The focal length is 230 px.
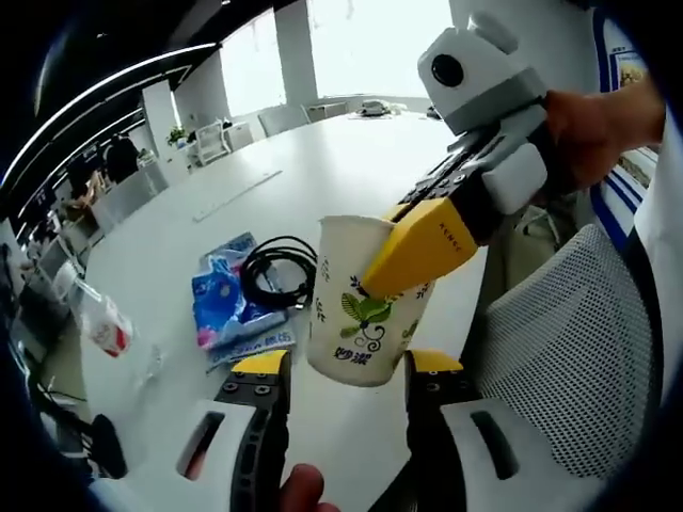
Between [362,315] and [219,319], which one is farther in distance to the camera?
[219,319]

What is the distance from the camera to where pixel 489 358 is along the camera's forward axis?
0.571 ft

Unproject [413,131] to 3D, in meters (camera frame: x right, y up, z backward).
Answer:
(0.307, 0.577, -0.919)

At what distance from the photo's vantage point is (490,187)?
2.81 inches

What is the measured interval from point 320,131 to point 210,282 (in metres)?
1.037

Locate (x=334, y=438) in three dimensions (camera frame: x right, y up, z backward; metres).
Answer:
(-0.011, -0.155, -0.142)

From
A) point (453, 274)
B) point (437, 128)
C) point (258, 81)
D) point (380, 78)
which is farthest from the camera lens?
point (258, 81)

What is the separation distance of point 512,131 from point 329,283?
115 mm

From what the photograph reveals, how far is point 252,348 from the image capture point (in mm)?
194

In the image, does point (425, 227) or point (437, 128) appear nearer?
point (425, 227)

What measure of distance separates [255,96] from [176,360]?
4210 millimetres

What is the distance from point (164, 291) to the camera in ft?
0.924

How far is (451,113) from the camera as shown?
117mm

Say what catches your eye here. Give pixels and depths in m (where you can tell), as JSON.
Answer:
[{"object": "grey mesh chair", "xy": [576, 340]}, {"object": "black coiled cable", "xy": [280, 271]}, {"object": "red label", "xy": [120, 339]}, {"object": "blue plastic packet", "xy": [227, 290], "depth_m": 0.251}]

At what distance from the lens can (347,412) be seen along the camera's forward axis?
161 mm

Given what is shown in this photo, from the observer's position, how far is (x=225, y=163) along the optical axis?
0.820 m

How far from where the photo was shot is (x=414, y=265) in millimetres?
81

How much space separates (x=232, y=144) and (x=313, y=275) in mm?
3496
